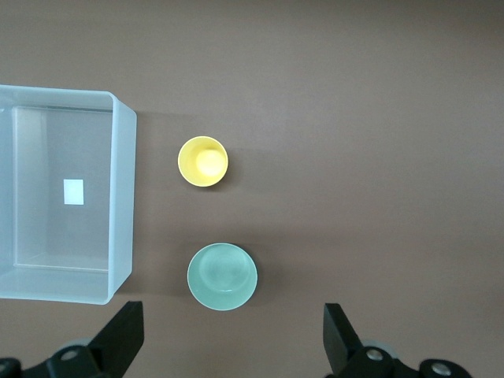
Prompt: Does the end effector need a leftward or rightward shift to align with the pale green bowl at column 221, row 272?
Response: Left

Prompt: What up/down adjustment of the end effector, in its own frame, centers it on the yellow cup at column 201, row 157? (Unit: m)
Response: Up by 0.091 meters

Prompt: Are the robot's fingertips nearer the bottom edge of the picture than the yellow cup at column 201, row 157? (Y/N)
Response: Y

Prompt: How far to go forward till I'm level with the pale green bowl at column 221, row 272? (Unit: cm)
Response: 39.8 centimeters

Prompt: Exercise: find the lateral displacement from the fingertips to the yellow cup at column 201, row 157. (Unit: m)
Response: Left by 0.084 meters

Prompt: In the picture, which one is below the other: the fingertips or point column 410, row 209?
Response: The fingertips

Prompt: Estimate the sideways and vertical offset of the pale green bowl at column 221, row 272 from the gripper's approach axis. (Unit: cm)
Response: Left by 5.2 centimeters, down by 12.2 centimeters

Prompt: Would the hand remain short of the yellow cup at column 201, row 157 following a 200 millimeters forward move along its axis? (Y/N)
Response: Y

